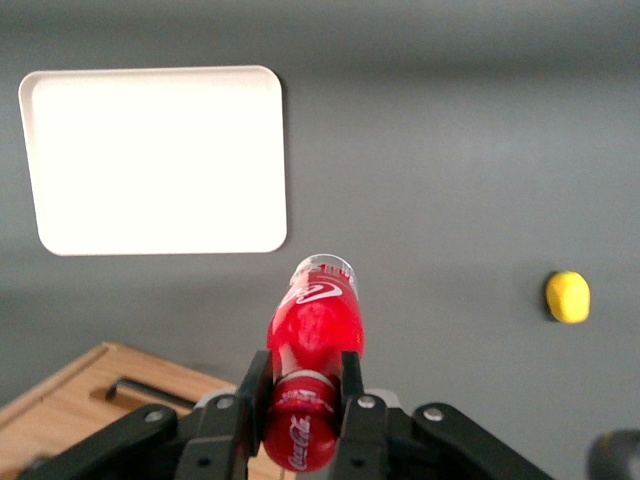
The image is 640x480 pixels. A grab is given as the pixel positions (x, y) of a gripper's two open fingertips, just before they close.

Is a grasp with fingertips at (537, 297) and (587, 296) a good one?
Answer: Yes

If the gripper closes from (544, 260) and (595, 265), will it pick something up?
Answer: No

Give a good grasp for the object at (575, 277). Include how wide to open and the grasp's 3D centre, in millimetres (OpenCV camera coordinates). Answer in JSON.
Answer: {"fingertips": [[547, 317], [582, 272]], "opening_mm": 87, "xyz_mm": [369, 85, 590]}

